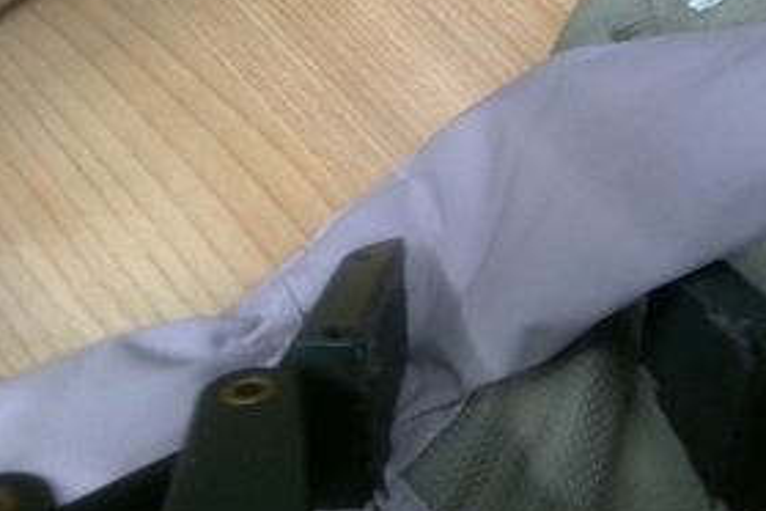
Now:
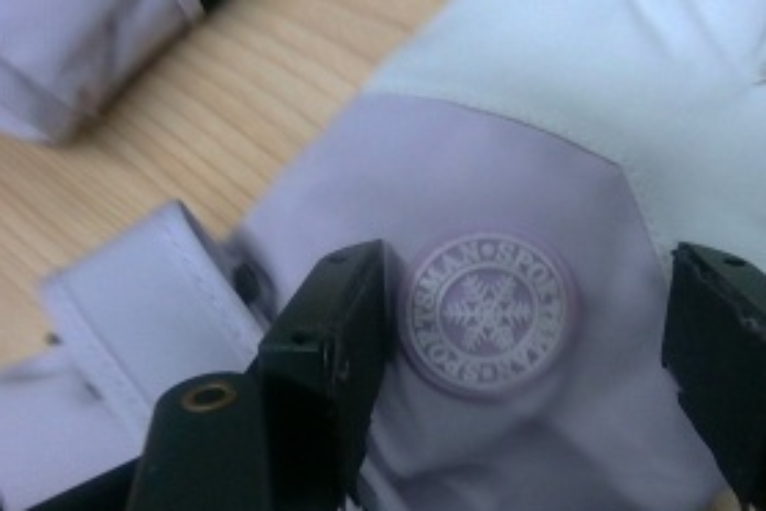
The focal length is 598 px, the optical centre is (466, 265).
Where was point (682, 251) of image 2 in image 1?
moved
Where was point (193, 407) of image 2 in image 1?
on the gripper
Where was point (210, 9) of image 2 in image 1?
out of view
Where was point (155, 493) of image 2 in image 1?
on the gripper
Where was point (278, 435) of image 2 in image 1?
on the gripper
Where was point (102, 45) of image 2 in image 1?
out of view
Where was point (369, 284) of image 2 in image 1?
on the gripper
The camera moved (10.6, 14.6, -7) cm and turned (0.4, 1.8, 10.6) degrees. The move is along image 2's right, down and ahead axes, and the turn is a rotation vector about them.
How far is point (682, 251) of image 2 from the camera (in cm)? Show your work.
Match in image 1: it moved, so can't triangulate
Depth by eye ≈ 9.1 cm
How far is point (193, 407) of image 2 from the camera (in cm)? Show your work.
Match in image 1: it moves with the camera, so can't triangulate
Depth by eye ≈ 6.1 cm
